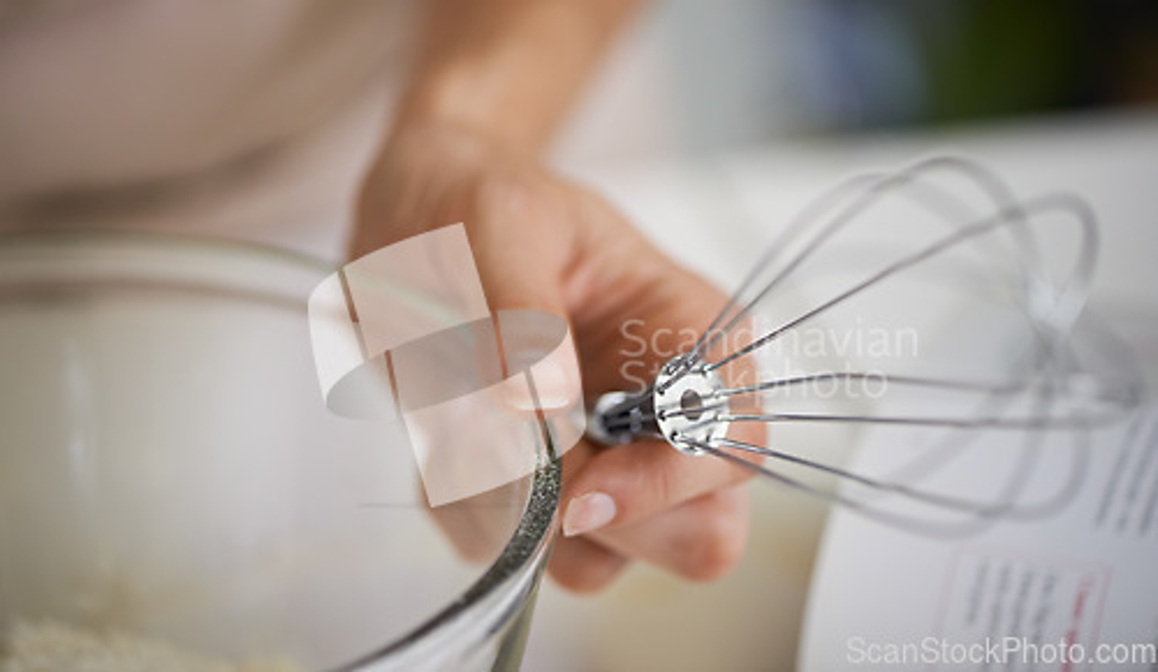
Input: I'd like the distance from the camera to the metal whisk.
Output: Around 0.450 m.
